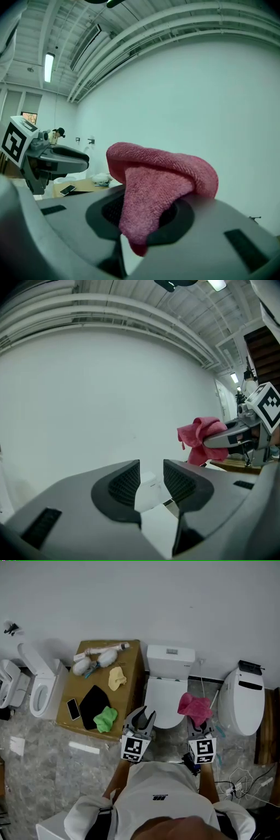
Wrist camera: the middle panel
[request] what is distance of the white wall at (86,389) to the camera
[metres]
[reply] Around 0.714 m
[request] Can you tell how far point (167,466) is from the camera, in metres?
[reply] Around 0.088 m
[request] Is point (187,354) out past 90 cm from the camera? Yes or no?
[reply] Yes
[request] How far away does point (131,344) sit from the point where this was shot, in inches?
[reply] Around 37.5 in
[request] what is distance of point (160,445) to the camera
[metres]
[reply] Around 0.895 m
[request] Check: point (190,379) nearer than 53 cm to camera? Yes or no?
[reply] No
